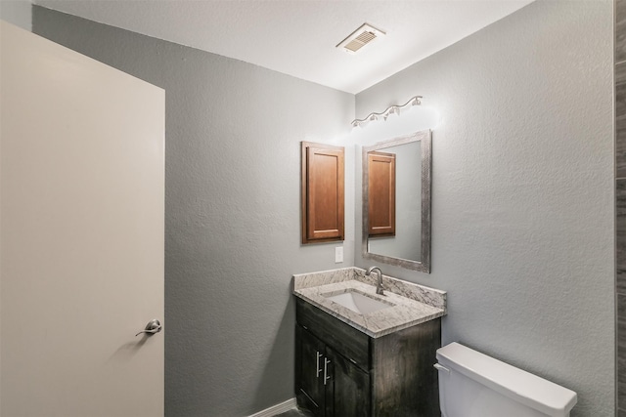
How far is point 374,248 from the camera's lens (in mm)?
2160

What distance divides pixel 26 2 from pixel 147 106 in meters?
0.77

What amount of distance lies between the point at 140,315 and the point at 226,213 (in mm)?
771

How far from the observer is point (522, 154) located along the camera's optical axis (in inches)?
52.6

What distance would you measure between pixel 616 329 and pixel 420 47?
5.30ft

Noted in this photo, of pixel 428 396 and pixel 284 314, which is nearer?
pixel 428 396

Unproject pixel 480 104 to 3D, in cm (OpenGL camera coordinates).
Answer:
(91, 56, -150)

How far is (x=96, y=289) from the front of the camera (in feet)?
3.52

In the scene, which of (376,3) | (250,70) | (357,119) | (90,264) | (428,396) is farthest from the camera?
(357,119)

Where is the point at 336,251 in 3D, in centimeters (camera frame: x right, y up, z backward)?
(20, -35, -226)

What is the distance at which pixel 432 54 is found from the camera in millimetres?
1736

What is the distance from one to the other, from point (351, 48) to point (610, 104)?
1.24 meters

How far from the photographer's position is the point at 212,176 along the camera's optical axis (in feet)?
5.82

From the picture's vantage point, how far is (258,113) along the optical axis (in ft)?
6.34

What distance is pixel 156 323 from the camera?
4.14 feet

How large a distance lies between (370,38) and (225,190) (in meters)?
1.27

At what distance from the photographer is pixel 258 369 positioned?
1.94m

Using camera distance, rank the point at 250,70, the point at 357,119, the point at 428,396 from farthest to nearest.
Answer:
the point at 357,119, the point at 250,70, the point at 428,396

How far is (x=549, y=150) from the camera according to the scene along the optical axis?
1249 mm

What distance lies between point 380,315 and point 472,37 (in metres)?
1.64

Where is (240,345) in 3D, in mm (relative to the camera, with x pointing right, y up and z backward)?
(-494, -929, -1871)

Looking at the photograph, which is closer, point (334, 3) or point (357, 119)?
point (334, 3)

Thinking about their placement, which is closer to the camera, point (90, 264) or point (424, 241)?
point (90, 264)
